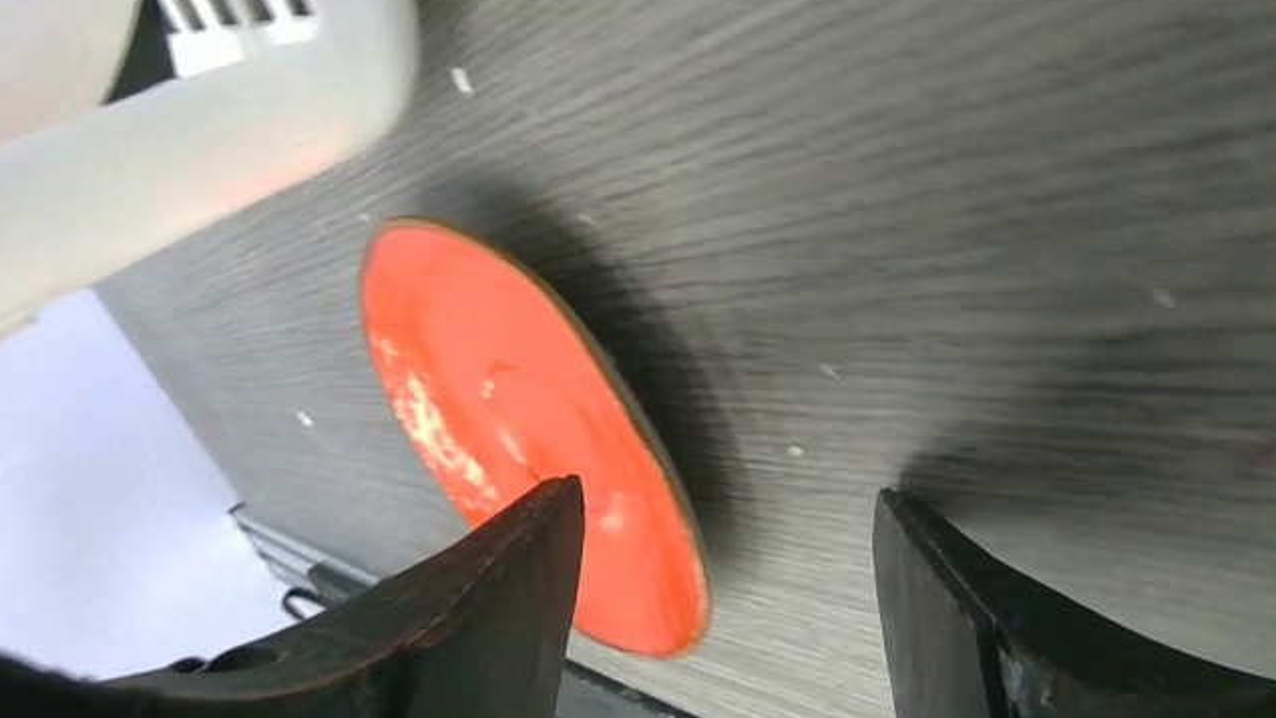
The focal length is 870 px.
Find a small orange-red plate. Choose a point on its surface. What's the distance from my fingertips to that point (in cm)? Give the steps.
Where the fingertips would meet: pixel (722, 505), depth ~ 14.9 cm
Small orange-red plate: pixel (519, 415), depth ~ 20.5 cm
Ahead = object depth - fingertip depth = 20.5 - 14.9 = 5.6 cm
Right of the fingertips ~ -4.9 cm
Down from the fingertips ~ -1.5 cm
Total distance = sqrt(ahead**2 + right**2 + down**2) = sqrt(5.6**2 + (-4.9)**2 + (-1.5)**2) = 7.6 cm
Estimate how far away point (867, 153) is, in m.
0.117
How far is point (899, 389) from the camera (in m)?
0.137
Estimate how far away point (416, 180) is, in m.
0.204
